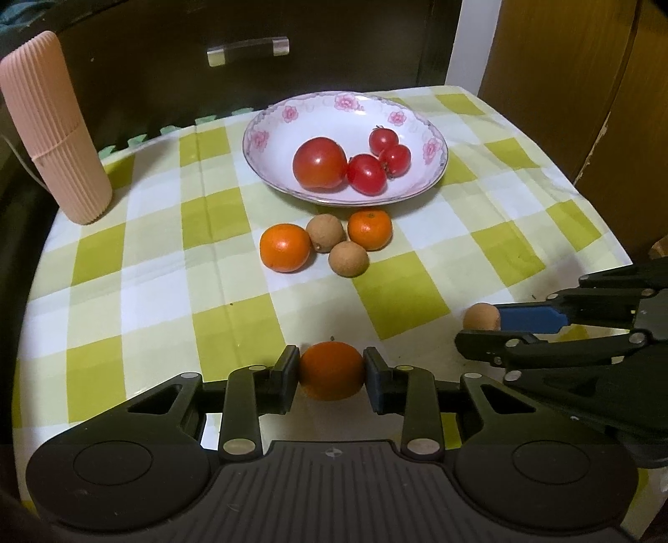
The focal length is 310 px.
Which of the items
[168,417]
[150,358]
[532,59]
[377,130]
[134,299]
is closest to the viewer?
[168,417]

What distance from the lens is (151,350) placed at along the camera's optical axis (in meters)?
0.171

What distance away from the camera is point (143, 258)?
20.8cm

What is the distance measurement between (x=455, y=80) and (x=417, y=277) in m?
0.851

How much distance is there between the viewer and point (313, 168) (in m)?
0.216

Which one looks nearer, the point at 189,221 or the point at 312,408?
the point at 312,408

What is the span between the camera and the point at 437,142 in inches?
9.89

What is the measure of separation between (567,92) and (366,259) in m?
0.746

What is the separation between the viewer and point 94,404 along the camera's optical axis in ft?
0.475

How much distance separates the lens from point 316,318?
0.193 meters

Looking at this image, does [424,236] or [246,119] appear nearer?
[424,236]

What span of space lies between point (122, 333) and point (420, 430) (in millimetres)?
195

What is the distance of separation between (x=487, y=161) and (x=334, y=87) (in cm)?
20.4

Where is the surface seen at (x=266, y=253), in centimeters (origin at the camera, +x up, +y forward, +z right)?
(1.8, 19.3, -4.2)

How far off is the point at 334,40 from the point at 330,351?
1.117ft

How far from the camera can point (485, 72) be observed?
712 mm

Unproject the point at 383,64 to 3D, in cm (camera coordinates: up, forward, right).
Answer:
(27.4, 32.1, 6.4)

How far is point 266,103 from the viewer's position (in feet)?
1.075

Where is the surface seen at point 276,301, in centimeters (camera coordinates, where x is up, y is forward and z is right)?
(-1.2, 19.8, -3.6)

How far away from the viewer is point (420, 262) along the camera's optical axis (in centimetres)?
22.0

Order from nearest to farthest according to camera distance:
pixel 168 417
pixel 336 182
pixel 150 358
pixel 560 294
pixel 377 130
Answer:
pixel 168 417, pixel 560 294, pixel 150 358, pixel 336 182, pixel 377 130

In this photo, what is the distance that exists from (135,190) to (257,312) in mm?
186

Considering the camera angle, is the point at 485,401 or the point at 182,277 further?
the point at 182,277
